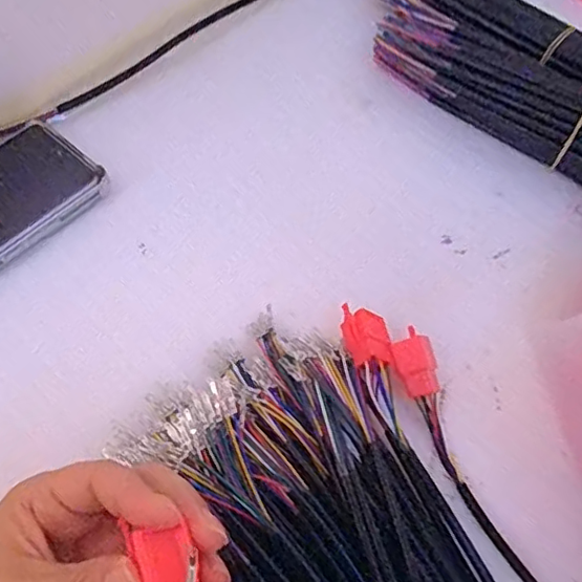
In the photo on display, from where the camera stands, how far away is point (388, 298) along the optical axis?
1.144 ft

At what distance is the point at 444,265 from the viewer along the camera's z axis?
0.362m

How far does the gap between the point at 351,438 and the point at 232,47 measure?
30.5 centimetres

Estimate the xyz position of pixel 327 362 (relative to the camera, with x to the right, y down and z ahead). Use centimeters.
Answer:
(1.9, 3.8, 30.3)

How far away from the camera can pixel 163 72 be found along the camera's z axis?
0.419 metres

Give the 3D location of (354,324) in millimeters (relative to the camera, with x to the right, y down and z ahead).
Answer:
(33, 18, 309)

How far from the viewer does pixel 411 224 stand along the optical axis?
14.76 inches

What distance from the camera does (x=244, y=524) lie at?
0.240m

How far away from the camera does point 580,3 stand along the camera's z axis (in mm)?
487

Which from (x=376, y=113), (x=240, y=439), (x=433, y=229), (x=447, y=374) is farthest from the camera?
(x=376, y=113)

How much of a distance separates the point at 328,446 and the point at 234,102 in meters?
0.255

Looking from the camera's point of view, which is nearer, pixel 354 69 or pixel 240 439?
pixel 240 439

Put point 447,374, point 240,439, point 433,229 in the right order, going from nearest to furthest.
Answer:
point 240,439 < point 447,374 < point 433,229

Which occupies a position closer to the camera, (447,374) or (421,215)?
(447,374)

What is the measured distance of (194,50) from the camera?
433 millimetres

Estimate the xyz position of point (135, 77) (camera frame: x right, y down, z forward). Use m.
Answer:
(-0.107, -0.145, 0.414)

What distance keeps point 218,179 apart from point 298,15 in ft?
0.536

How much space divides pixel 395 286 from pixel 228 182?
0.126m

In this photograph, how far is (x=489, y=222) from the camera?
0.376 metres

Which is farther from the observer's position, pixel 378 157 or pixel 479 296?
pixel 378 157

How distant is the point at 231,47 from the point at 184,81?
0.050 m

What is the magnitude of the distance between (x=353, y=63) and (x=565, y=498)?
320 mm

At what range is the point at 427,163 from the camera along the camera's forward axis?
402mm
